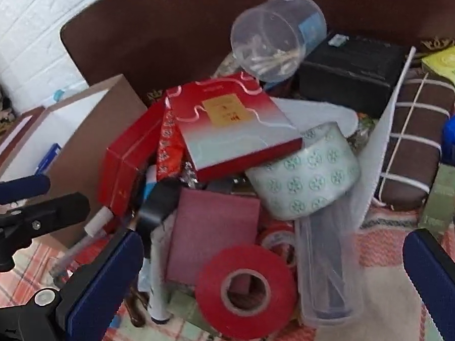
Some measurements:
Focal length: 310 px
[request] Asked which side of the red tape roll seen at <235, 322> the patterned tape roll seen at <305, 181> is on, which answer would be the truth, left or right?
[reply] right
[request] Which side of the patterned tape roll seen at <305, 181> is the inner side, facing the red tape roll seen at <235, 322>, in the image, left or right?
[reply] left
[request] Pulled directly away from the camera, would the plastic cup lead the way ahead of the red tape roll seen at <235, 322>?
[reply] yes
